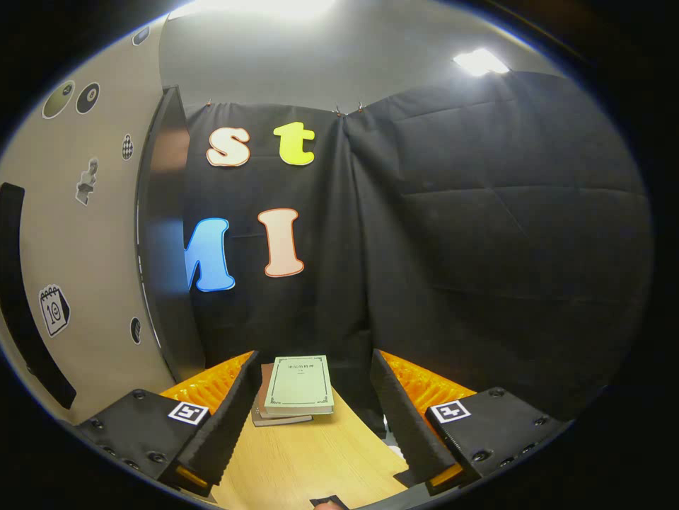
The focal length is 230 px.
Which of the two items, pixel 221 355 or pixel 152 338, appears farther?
pixel 221 355

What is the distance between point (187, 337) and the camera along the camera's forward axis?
413 mm

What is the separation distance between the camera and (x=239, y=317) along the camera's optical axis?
748mm

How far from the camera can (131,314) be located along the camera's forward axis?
19.7 centimetres

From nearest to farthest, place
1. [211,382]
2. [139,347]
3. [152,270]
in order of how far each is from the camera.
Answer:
[211,382] → [139,347] → [152,270]

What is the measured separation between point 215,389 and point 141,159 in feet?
1.312

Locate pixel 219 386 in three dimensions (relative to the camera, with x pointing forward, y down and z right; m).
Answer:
(0.083, 0.076, -0.059)

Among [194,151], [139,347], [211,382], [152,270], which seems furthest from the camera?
[194,151]

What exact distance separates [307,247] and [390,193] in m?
0.402

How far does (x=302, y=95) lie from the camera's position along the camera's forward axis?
925 millimetres

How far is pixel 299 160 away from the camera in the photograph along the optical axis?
0.877 m

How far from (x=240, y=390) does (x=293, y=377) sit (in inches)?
20.80

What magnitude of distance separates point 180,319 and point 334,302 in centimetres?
60.6

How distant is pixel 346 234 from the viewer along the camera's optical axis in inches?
35.38

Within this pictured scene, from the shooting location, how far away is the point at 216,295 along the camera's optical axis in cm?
71.1

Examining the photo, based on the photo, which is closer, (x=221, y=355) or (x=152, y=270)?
(x=152, y=270)

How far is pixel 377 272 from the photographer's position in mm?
841

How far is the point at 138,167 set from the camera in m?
0.225

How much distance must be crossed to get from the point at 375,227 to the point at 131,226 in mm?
762

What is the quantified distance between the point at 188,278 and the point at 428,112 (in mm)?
1158

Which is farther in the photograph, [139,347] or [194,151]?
[194,151]

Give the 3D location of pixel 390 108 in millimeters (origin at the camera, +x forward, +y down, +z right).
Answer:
(769, -722, 242)

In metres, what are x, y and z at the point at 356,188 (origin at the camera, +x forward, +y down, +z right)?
(0.886, -0.309, 0.076)
